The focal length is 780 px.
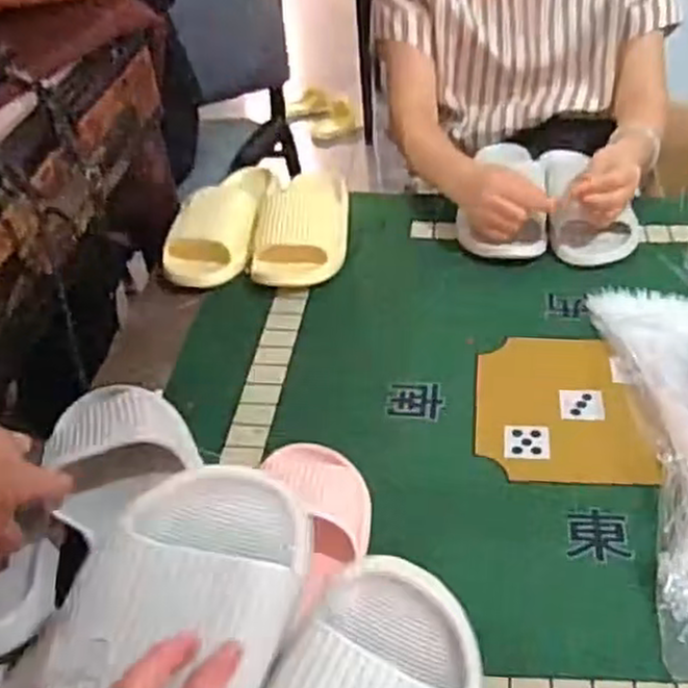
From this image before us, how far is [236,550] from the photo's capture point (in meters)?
0.411

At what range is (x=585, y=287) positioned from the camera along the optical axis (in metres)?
0.932

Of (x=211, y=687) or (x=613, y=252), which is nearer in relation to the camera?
(x=211, y=687)

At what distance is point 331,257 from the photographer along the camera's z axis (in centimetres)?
100.9

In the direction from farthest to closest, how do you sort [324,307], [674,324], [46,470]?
[324,307] > [674,324] > [46,470]

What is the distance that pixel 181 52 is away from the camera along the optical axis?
143.0cm

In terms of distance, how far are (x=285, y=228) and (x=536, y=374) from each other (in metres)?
0.394

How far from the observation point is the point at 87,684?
36.2 centimetres

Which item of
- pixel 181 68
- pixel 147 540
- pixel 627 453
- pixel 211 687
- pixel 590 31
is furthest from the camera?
pixel 181 68

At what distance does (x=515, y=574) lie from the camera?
2.029ft

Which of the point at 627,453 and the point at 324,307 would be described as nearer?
the point at 627,453

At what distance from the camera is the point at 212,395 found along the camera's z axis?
844mm

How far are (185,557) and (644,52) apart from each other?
110.0 cm

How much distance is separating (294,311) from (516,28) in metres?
0.603

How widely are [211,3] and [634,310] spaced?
0.948m

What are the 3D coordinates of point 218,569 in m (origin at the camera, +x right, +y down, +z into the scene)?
(-0.064, 0.118, 0.400)

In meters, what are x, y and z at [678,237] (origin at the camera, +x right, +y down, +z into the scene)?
(0.444, -0.139, 1.013)

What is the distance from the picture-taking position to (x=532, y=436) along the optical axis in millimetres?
744

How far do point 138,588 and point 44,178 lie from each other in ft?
1.703

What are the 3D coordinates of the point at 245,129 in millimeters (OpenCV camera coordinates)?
(-167, -374, 1529)

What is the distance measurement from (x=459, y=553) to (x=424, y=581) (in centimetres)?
23.9

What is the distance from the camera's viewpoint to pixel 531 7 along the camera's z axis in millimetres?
1223

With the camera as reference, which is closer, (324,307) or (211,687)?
(211,687)
